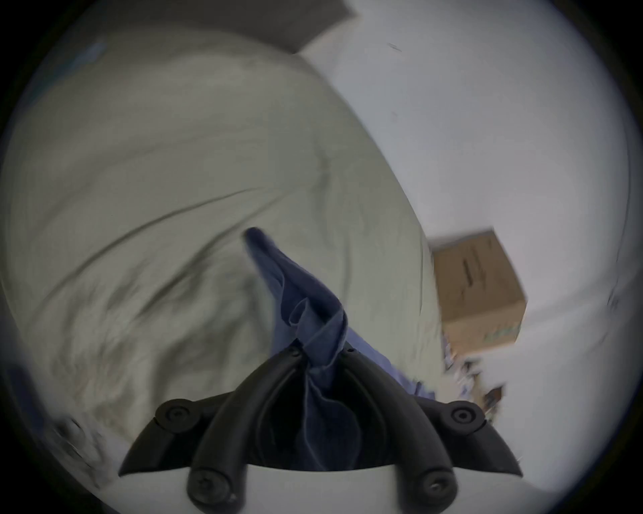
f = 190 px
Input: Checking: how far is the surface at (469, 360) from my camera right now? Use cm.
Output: Depth: 112.8 cm.
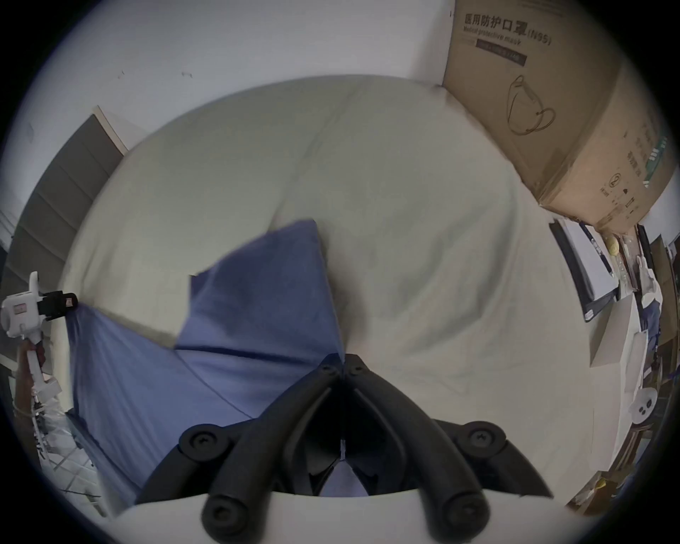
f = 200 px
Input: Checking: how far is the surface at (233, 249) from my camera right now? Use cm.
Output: Depth: 19.1 cm.
